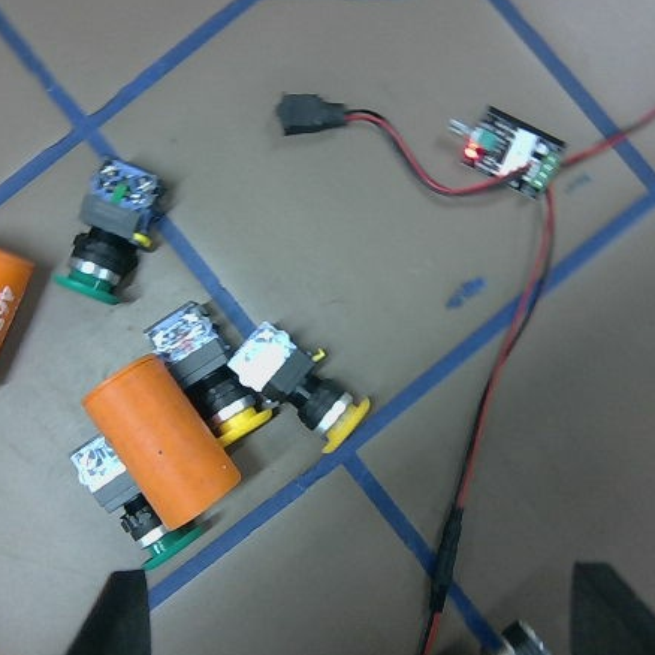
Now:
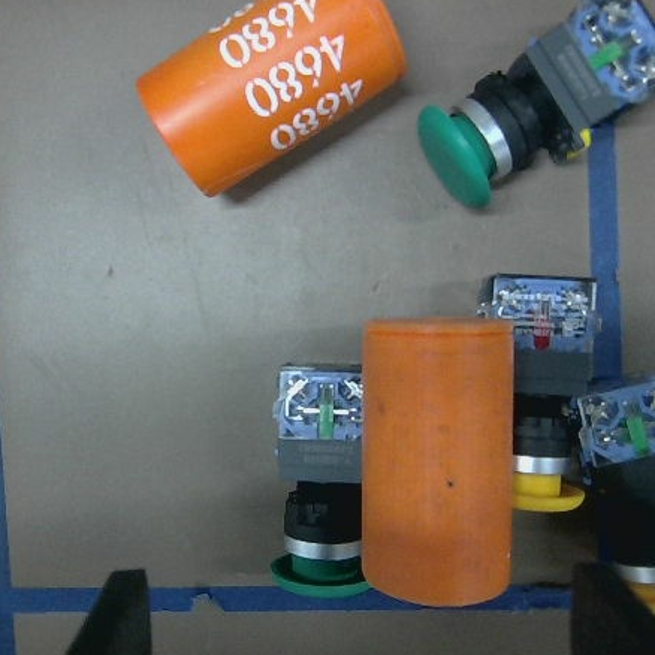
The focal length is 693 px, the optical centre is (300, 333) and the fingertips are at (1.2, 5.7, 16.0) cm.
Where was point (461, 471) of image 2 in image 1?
[162, 442]
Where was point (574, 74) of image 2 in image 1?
[108, 212]
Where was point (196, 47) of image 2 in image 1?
out of view
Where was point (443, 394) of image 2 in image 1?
[131, 410]
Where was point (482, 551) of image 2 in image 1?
[200, 474]
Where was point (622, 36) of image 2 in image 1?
[121, 179]
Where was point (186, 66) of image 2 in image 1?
out of view
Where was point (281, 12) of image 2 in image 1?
out of view
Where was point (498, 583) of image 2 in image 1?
[224, 483]
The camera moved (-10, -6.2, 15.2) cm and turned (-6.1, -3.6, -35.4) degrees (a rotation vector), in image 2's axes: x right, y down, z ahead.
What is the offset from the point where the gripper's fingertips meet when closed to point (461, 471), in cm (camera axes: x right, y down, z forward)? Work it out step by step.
In image 1: (162, 442)
Lens distortion: small
Without the rotation = (162, 442) rotated by (6.1, 3.6, 35.4) degrees = (190, 286)
Parallax in x = 190 - 461 = -271 px
Pixels from centre = 190 - 300 = -110 px
Depth = (focal length * move right - pixels from centre * move ahead) / parallax = (693 * (-10) - (-110) * 15.2) / (-271) = (-6930 - (-1672)) / (-271) = -5258 / (-271) = 19.4 cm
Right of the camera = (x - centre x) * depth / focal length = (461 - 300) * 19.4 / 693 = 4.5 cm
Down from the camera = (y - centre y) * depth / focal length = (471 - 333) * 19.4 / 693 = 3.9 cm
From the fingertips = (right, down, depth) - fingertips = (4.5, 3.9, 19.4) - (1.2, 5.7, 16.0) = (3.3, -1.8, 3.4) cm
Between the fingers? no
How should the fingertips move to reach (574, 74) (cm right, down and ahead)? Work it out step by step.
In image 1: (108, 212)
Lens distortion: small
Without the rotation = (108, 212) rotated by (6.1, 3.6, 35.4) degrees = (276, 62)
Parallax in x = 276 - 574 = -298 px
Pixels from centre = 276 - 300 = -24 px
Depth = (focal length * move right - pixels from centre * move ahead) / parallax = (693 * (-10) - (-24) * 15.2) / (-298) = (-6930 - (-364.8)) / (-298) = -6565.2 / (-298) = 22.0 cm
Right of the camera = (x - centre x) * depth / focal length = (574 - 300) * 22.0 / 693 = 8.7 cm
Down from the camera = (y - centre y) * depth / focal length = (74 - 333) * 22.0 / 693 = -8.2 cm
From the fingertips = (right, down, depth) - fingertips = (8.7, -8.2, 22.0) - (1.2, 5.7, 16.0) = (7.5, -13.9, 6.0) cm
Between the fingers? no
